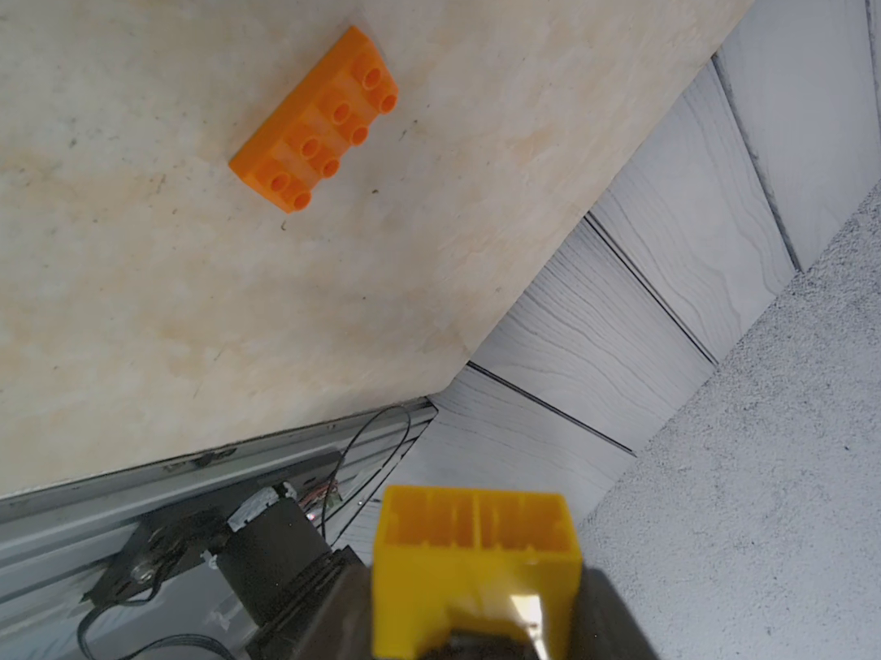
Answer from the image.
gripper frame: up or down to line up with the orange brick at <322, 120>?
Up.
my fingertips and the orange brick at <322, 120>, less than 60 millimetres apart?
No.
